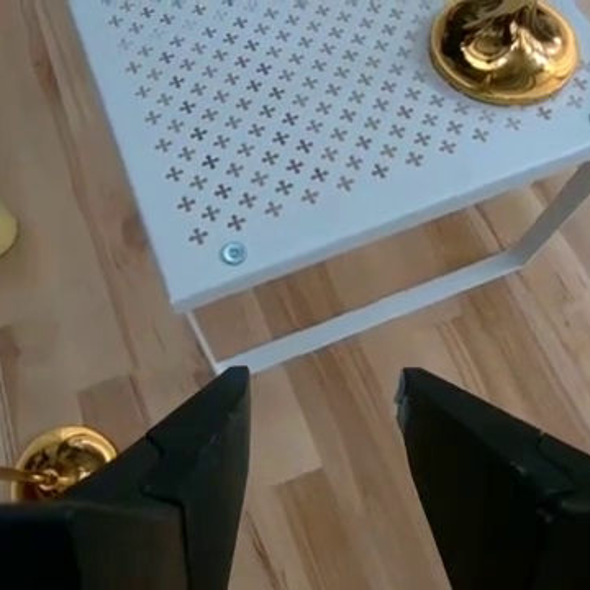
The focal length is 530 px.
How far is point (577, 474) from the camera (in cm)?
6.3
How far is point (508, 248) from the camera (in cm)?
37.7
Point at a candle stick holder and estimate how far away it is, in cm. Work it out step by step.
Position in the image: (505, 46)
Opposite edges: (430, 52), (577, 52)
Size in pixels = 577 − 430 = 147 px
True size ≈ 6.5 cm
Depth = focal length × true size / size in pixels = 530 × 6.5 / 147 = 23.4 cm
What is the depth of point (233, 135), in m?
0.232
